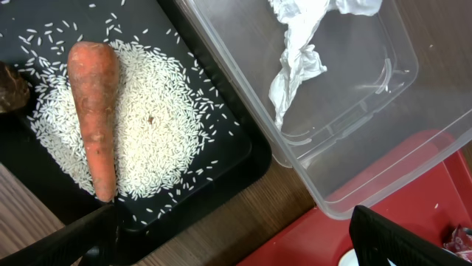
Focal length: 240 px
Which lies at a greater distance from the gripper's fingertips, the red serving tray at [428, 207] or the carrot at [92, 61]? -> red serving tray
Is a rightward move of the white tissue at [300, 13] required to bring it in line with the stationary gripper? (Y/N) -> N.
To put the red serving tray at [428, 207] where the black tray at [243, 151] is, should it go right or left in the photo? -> left
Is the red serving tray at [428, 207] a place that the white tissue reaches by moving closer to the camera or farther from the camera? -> farther
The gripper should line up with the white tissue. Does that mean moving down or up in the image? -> up
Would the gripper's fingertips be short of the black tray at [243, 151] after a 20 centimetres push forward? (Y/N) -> N.
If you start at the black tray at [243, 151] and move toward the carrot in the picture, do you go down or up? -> up
